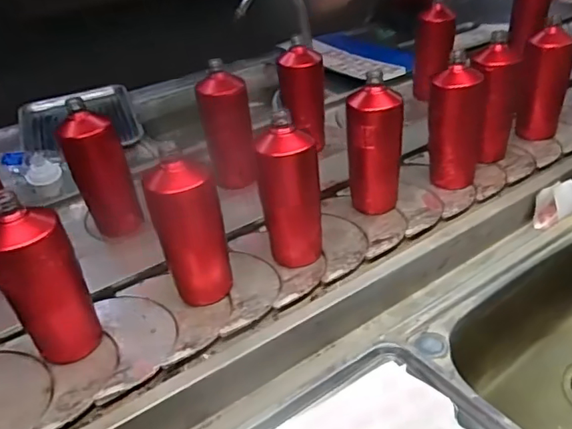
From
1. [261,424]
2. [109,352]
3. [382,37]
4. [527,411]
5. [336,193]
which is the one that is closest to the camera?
[261,424]

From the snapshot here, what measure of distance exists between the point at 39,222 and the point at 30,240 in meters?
0.021

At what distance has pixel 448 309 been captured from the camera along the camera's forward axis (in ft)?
2.221

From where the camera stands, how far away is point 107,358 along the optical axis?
654 mm

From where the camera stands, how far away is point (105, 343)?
0.674 m

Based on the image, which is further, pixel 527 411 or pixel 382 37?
pixel 382 37

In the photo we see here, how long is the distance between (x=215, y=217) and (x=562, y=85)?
2.196 ft

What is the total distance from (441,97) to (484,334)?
1.203 feet

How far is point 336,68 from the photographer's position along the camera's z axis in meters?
1.476

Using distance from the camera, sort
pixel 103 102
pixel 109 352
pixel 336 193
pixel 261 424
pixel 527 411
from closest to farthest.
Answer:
pixel 261 424
pixel 109 352
pixel 527 411
pixel 336 193
pixel 103 102

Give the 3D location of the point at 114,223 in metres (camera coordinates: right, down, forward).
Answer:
(-0.273, 0.015, 0.870)

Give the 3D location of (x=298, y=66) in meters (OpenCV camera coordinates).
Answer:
(0.024, -0.261, 0.952)

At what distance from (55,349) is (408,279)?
1.519 feet

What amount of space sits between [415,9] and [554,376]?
4.135 ft

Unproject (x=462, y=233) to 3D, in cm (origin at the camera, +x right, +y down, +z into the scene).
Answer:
(26.1, 2.8, 76.9)

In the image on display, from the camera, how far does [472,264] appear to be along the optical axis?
80.3cm

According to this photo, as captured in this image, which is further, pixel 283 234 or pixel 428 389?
pixel 283 234

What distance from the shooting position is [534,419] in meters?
0.729

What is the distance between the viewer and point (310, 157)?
68.9 cm

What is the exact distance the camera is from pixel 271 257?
78.2cm

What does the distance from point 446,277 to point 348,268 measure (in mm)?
161

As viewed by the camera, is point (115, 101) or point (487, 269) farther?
point (115, 101)

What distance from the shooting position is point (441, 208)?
829 mm
